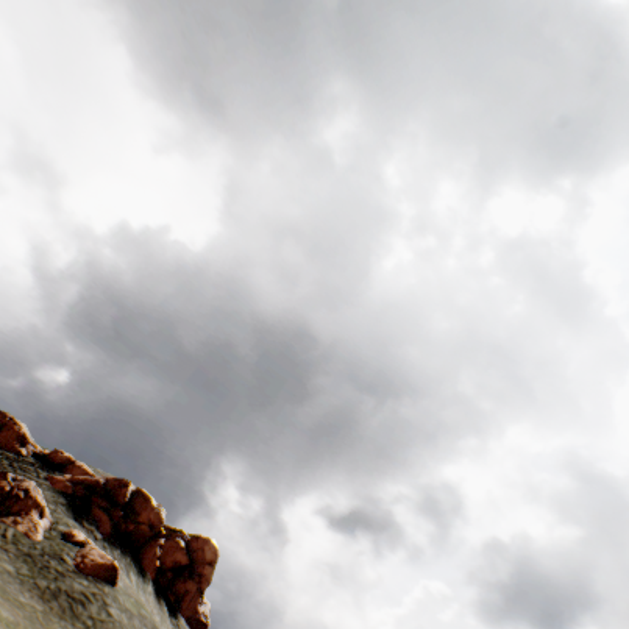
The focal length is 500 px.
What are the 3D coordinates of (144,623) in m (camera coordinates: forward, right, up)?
(31.73, -10.15, -19.02)

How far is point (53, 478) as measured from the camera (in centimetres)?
4178

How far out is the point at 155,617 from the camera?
1456 inches

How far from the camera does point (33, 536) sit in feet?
105

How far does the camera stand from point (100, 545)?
3835cm

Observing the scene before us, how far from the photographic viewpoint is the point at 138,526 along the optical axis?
140 ft

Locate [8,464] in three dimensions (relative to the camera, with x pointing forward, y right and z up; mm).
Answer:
(41477, -23345, -11740)

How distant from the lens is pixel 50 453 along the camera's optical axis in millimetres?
46362

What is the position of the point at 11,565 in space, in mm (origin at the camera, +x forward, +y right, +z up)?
(27915, -15591, -13240)

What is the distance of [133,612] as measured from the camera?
31.5 meters

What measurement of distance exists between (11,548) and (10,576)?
11.4ft

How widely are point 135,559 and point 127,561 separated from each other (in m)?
2.09

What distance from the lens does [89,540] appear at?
3431 centimetres

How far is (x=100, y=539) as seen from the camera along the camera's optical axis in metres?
38.9
